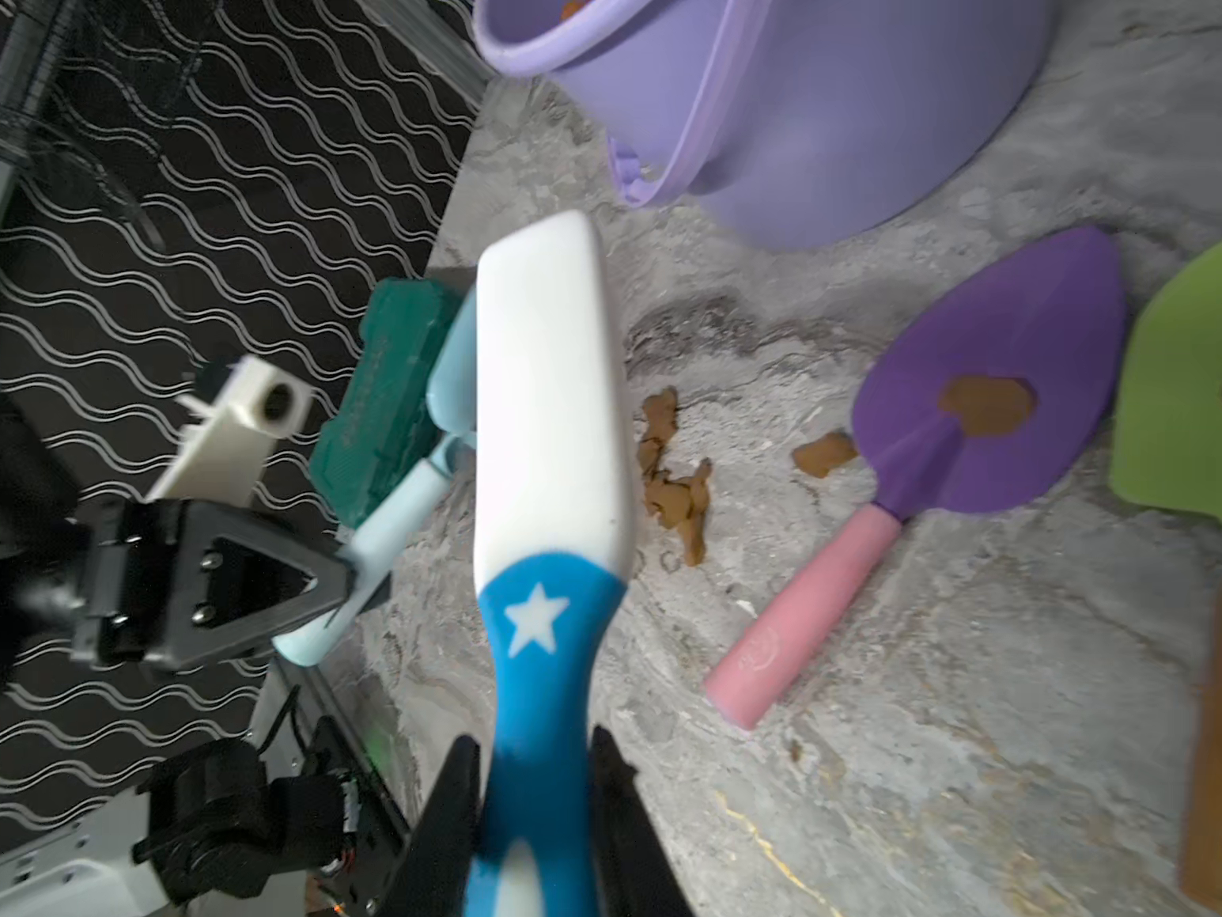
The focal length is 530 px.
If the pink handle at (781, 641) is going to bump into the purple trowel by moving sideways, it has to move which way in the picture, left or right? right
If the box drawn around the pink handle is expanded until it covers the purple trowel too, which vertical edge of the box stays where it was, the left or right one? left
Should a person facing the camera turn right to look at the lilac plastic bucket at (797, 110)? no
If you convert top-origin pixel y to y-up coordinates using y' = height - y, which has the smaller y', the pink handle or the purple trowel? the pink handle
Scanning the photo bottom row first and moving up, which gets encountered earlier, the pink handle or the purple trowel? the pink handle
